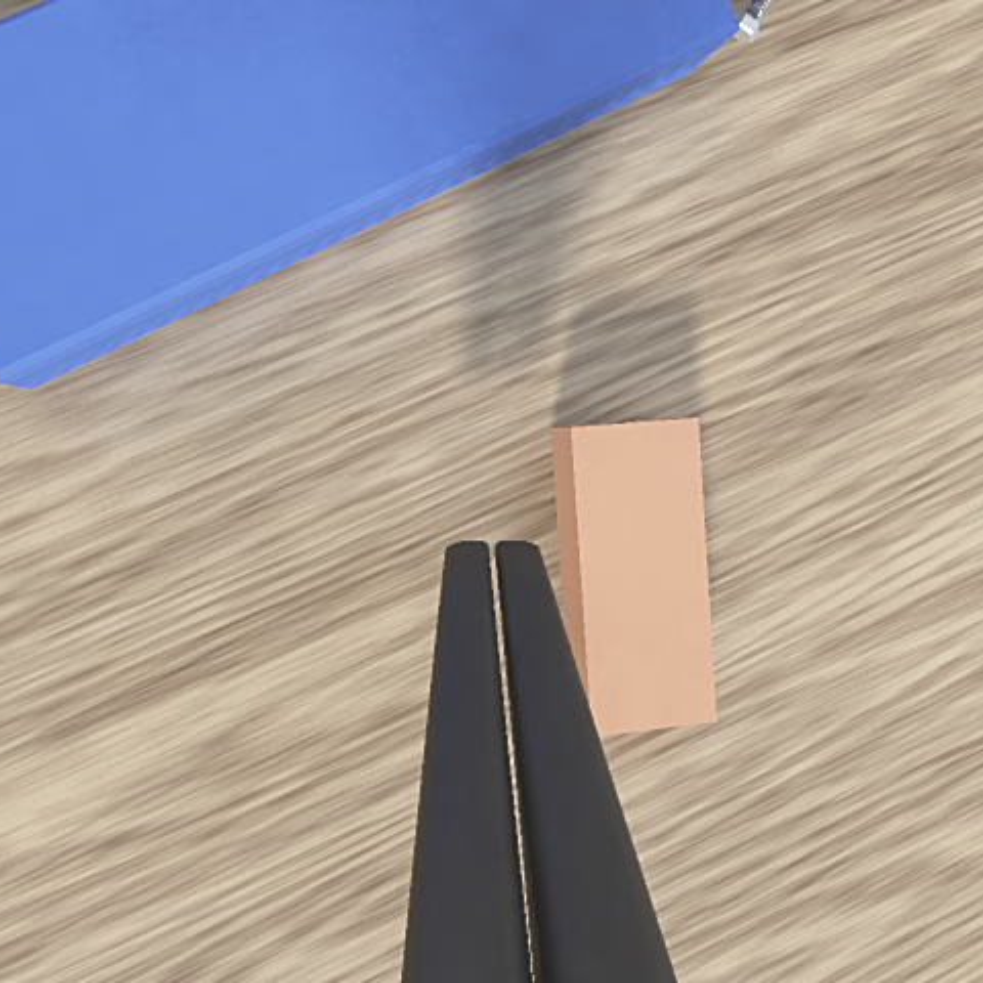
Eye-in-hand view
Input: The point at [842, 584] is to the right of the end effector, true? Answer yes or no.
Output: yes
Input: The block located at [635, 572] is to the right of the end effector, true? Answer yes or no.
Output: yes
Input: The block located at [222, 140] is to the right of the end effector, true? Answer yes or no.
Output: no
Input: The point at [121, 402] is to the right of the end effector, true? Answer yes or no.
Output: no
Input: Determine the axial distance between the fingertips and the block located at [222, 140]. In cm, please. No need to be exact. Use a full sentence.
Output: Ignoring sideways offset, the block located at [222, 140] is ahead of the fingertips along the gripper's axis by 2 cm.
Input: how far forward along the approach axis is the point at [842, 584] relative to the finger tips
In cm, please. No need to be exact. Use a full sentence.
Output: Projected onto the approach axis, the distance from the fingertips to the point at [842, 584] comes to 2 cm.
